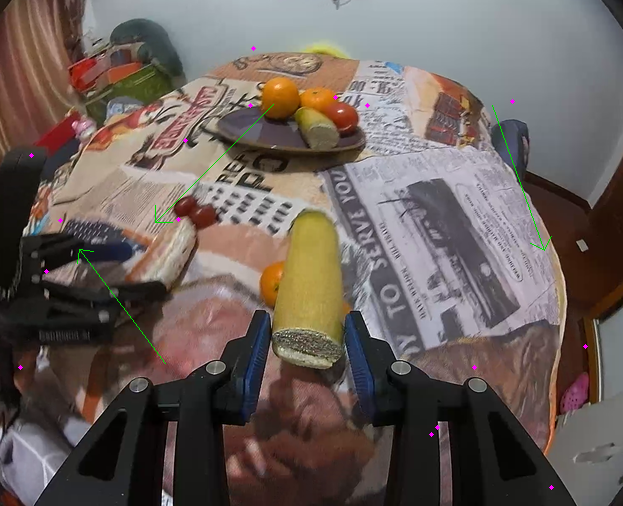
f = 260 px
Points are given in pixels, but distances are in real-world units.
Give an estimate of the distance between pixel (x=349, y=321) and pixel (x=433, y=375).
~10.4 cm
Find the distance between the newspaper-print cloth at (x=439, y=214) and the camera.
~24.0 cm
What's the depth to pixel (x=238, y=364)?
~7.9 cm
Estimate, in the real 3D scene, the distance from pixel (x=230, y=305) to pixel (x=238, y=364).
~11.1 cm
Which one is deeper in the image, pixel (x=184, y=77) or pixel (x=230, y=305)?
pixel (x=184, y=77)
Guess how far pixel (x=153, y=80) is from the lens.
~110.2 cm
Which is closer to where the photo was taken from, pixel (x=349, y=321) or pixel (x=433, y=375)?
pixel (x=349, y=321)
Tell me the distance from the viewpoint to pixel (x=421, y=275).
~20.3 cm
